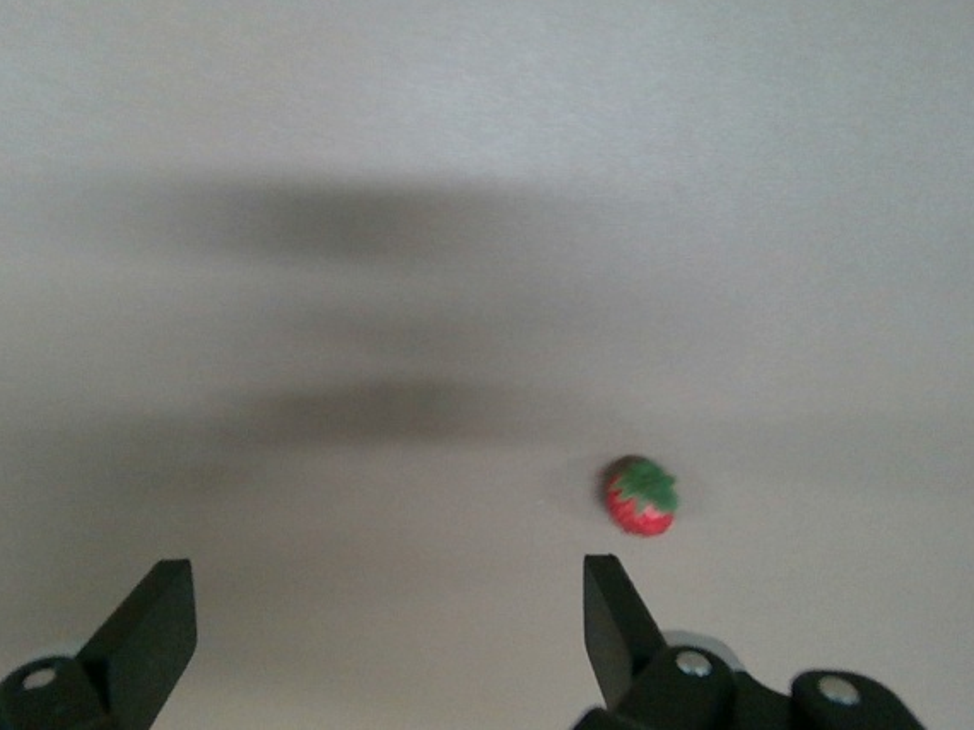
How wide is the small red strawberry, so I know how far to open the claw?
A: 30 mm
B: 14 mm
A
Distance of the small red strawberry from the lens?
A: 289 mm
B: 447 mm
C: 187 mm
A
